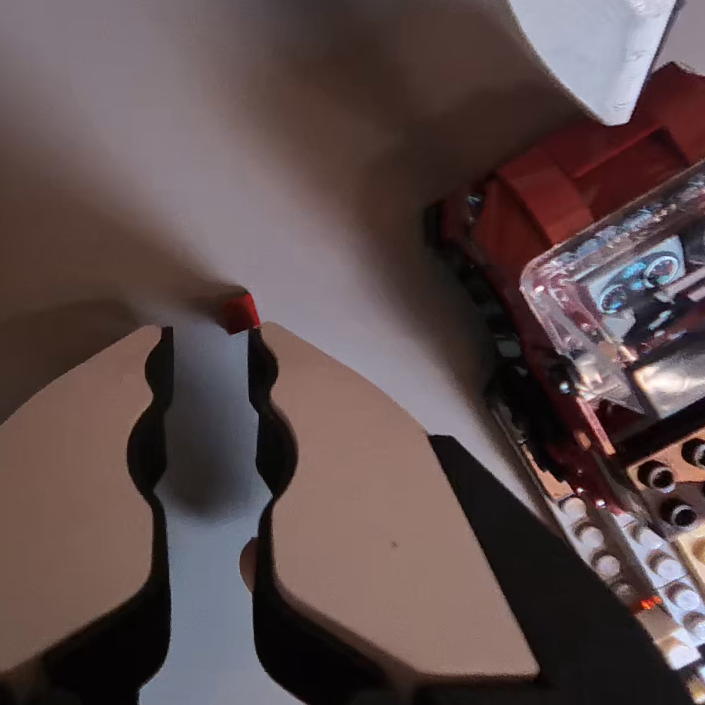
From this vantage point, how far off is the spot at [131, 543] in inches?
2.8 inches
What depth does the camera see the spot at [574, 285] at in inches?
4.6 inches
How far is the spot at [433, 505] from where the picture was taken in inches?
3.4 inches
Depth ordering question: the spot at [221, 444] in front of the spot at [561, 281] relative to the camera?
No
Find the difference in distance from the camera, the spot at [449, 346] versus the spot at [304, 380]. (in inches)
1.9 inches
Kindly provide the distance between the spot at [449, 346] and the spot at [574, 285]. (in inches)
1.7 inches
